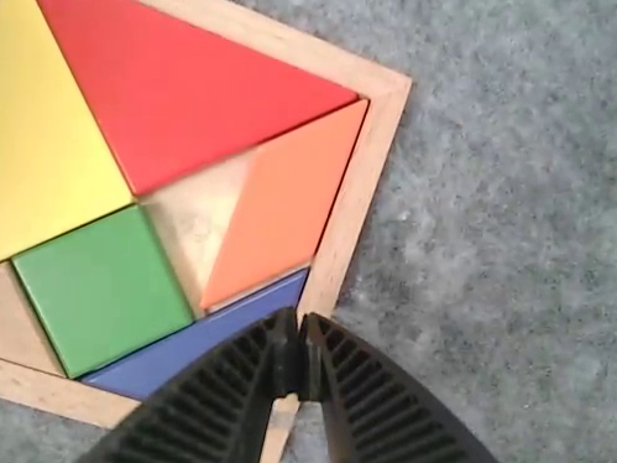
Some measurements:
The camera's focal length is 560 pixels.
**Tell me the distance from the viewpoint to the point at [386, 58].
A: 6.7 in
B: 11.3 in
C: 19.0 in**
A

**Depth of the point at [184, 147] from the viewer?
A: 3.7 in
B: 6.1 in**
B

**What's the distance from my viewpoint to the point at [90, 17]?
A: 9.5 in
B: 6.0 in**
B

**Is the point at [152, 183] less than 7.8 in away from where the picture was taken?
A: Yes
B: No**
A

